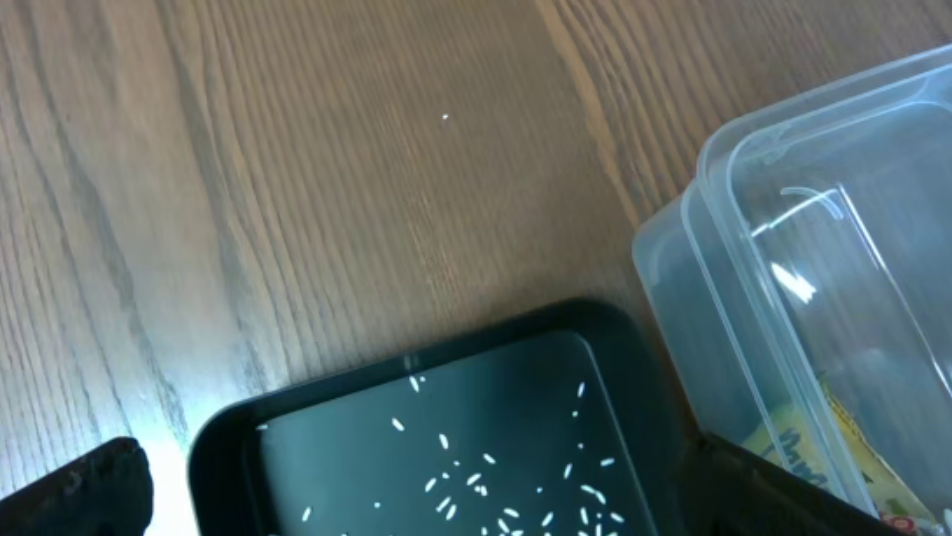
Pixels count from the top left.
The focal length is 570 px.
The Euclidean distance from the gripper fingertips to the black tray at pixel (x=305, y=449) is 17.5 centimetres.
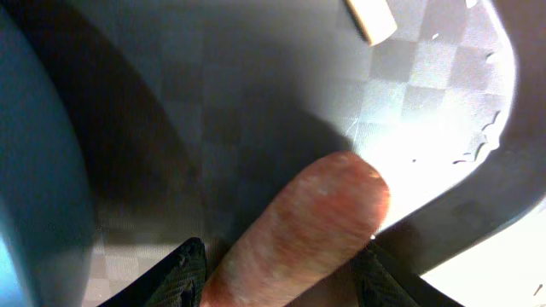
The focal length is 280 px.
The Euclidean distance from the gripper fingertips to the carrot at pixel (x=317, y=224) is 2.6 centimetres.
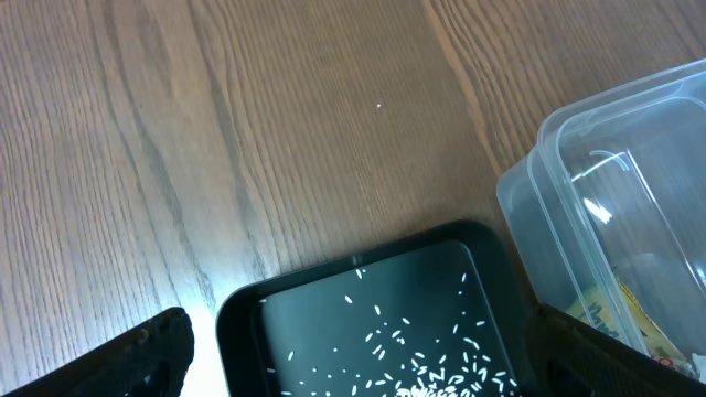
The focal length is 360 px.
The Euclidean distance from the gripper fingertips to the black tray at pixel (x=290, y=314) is 17.5 centimetres.
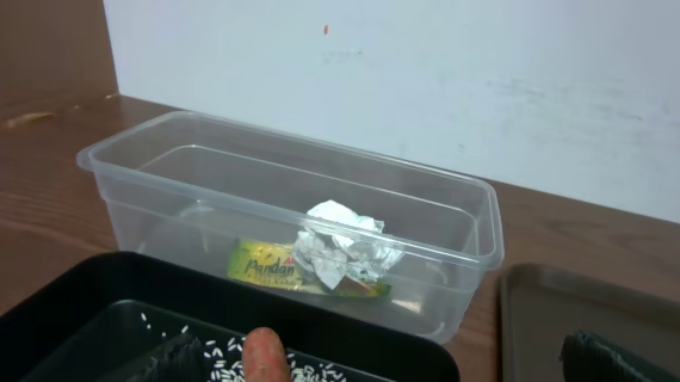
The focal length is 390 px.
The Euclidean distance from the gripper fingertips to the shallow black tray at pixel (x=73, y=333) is 27.9 centimetres.
